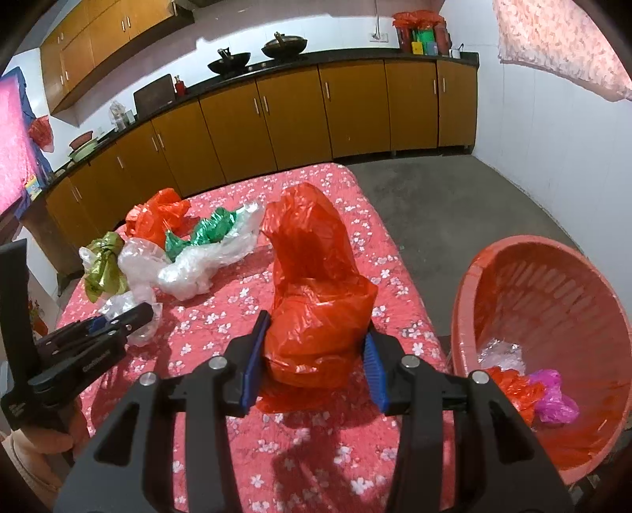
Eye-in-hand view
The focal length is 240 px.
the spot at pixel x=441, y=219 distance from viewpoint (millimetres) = 1030
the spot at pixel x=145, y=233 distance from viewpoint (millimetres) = 229
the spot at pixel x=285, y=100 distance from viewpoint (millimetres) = 1237
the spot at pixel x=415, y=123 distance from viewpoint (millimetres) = 1371
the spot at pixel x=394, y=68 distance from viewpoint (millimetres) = 1105
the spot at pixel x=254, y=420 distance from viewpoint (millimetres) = 135
